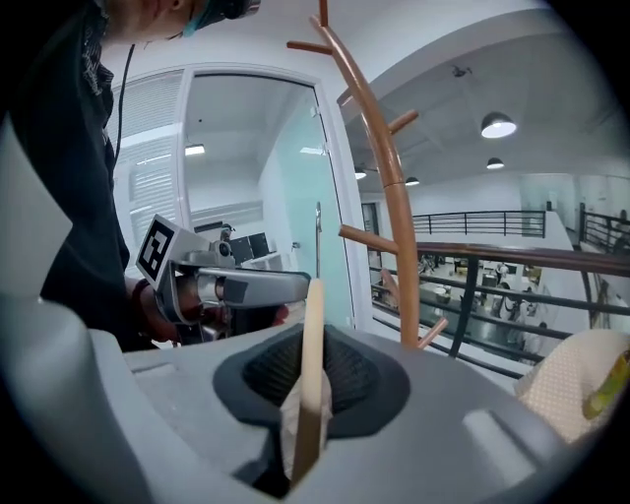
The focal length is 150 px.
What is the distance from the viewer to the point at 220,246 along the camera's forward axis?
170mm

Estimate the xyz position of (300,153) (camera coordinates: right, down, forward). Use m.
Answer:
(-0.140, -0.950, 1.295)

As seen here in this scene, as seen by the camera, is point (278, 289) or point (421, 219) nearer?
point (278, 289)

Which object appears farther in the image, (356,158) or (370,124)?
(356,158)

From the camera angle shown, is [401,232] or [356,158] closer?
[401,232]

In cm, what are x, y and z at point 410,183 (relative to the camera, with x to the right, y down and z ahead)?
(356.9, -249.9, 471.7)

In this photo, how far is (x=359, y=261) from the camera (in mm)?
1101

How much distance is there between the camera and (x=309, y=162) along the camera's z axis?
1.206 metres

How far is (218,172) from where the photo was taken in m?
2.981

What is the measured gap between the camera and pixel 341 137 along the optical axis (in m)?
0.951

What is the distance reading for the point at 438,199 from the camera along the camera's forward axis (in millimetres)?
4651

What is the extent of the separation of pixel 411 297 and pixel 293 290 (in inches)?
7.65

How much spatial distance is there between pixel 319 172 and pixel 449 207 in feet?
20.032

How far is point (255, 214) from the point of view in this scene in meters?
3.585

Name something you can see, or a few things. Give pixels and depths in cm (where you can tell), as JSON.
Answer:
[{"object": "railing", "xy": [493, 256]}, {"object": "coat rack", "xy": [389, 178], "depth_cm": 18.2}, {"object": "glass door", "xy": [300, 197]}]

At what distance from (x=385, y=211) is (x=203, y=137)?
640.8cm

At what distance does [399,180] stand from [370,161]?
479.5 cm

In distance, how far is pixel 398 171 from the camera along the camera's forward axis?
17.7cm
